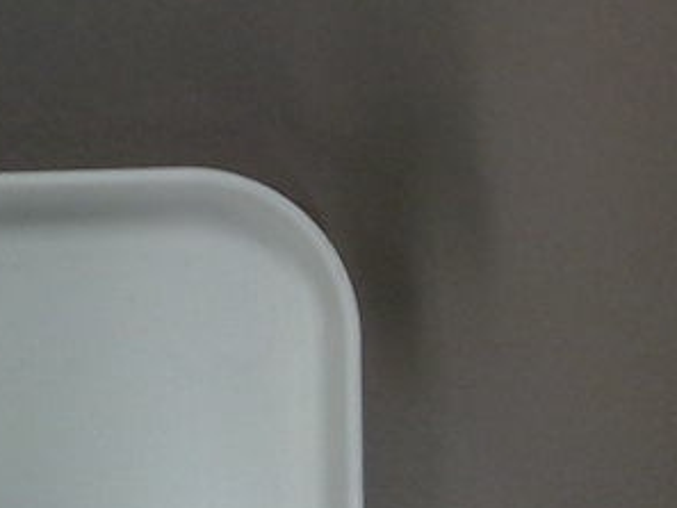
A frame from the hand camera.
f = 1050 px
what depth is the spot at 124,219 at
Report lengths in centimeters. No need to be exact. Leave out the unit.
21

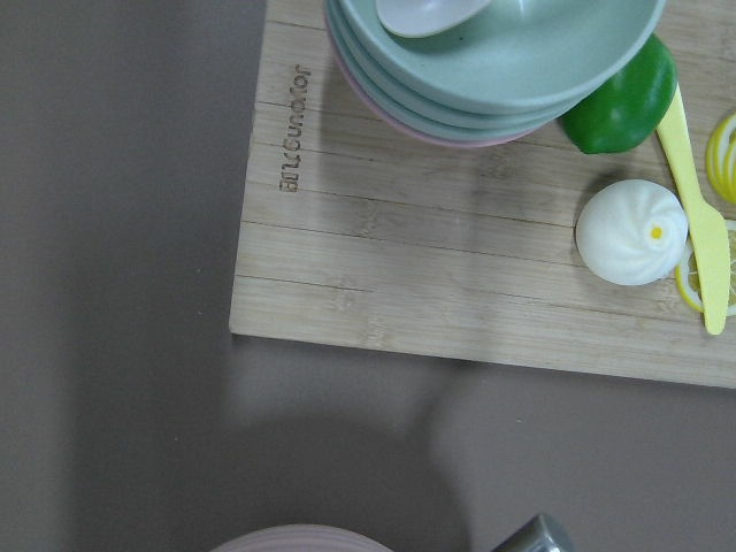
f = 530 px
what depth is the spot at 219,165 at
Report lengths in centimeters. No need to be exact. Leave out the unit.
31

